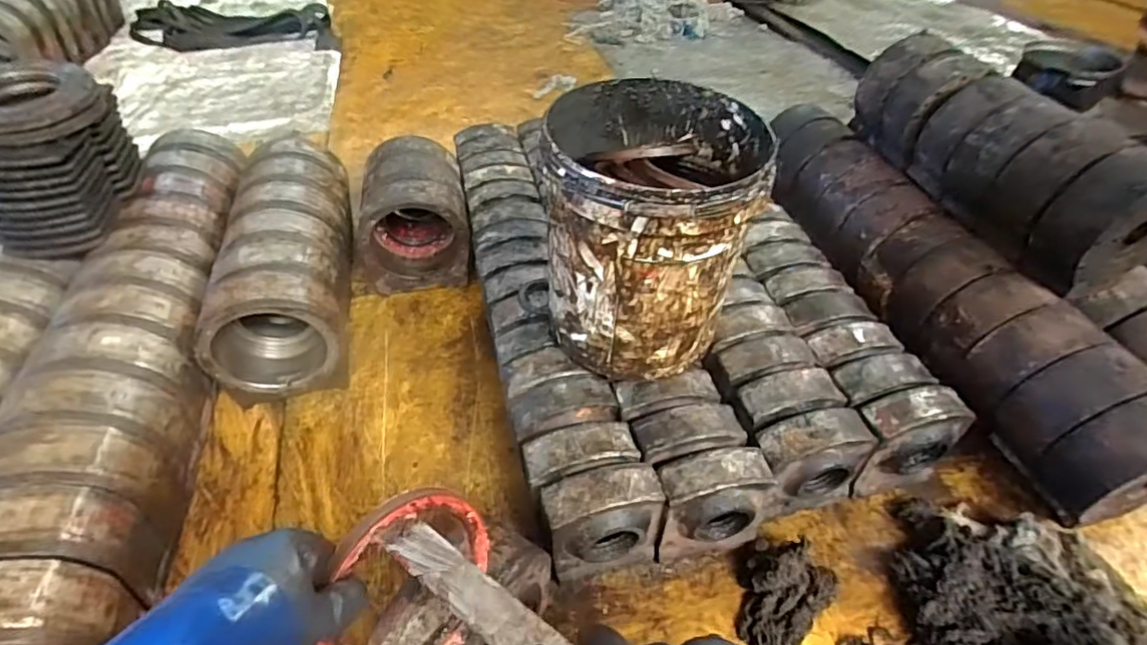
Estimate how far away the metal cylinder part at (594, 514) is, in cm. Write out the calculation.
Edges: (550, 532), (664, 501)
True size ≈ 17.0 cm
Size in the image = √((664 − 550)² + (532 − 501)²) = 118 px
Focal length ≈ 580 px
Distance = focal length × true size / size in the image = 580 × 17.0 / 118 = 83.6 cm
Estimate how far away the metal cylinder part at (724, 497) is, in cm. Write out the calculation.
Edges: (660, 480), (776, 481)
True size ≈ 17.2 cm
Size in the image = √((776 − 660)² + (481 − 480)²) = 116 px
Distance = focal length × true size / size in the image = 580 × 17.2 / 116 = 86.0 cm
